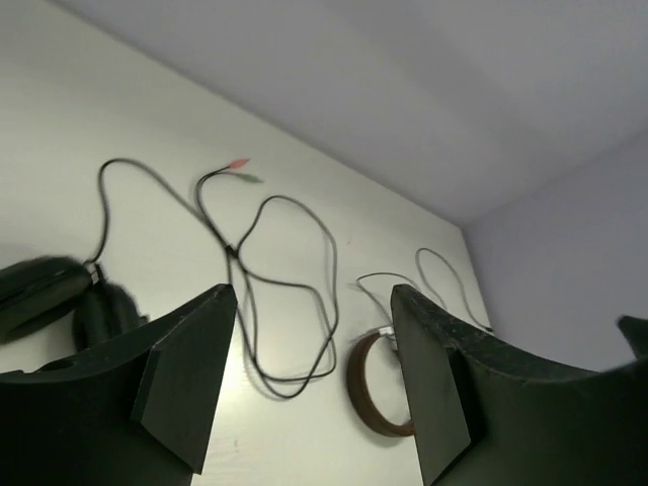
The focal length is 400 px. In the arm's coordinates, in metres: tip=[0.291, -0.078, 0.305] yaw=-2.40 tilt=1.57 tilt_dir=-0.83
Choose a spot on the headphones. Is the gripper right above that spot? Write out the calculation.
Headphones: pixel (46, 288)
Where the gripper would land: (89, 441)
Gap right in the image ≈ -0.079 m
Gap up in the image ≈ 0.080 m
Image right, in the arm's axes = (cos(yaw), sin(yaw)) = (cos(-2.40), sin(-2.40)) = (-0.737, -0.675)
Image up, in the arm's axes = (-sin(yaw), cos(yaw)) = (0.675, -0.737)
Move = gap right × image right + gap up × image up = -0.079 × (-0.737, -0.675) + 0.080 × (0.675, -0.737) = (0.112, -0.006) m
Goal = tip + move = (0.291, -0.078) + (0.112, -0.006) = (0.403, -0.084) m
Distance to move = √(0.112² + (-0.006)²) = 0.112 m
Lined up (within 0.02 m)? 0.112 ≥ 0.02, so no
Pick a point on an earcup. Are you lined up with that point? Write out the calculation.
Earcup: pixel (106, 313)
Where the gripper would land: (89, 441)
Gap right in the image ≈ -0.033 m, ignoring height (the point only appears right of the landing spot because of the viewpoint)
Gap up in the image ≈ 0.076 m
Image right, in the arm's axes = (cos(yaw), sin(yaw)) = (cos(-2.40), sin(-2.40)) = (-0.737, -0.675)
Image up, in the arm's axes = (-sin(yaw), cos(yaw)) = (0.675, -0.737)
Move = gap right × image right + gap up × image up = -0.033 × (-0.737, -0.675) + 0.076 × (0.675, -0.737) = (0.076, -0.034) m
Goal = tip + move = (0.291, -0.078) + (0.076, -0.034) = (0.367, -0.112) m
Distance to move = √(0.076² + (-0.034)²) = 0.083 m
Lined up (within 0.02 m)? 0.083 ≥ 0.02, so no
